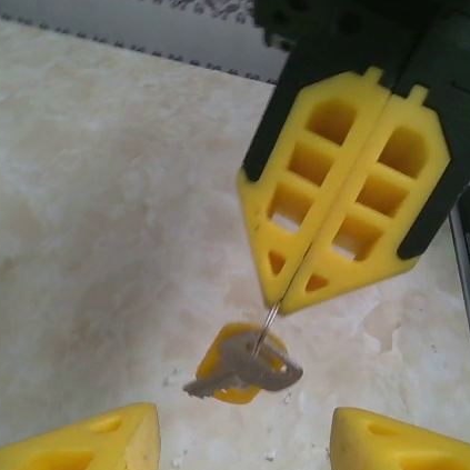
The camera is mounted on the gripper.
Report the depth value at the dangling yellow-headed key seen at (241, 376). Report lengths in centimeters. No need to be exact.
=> 13
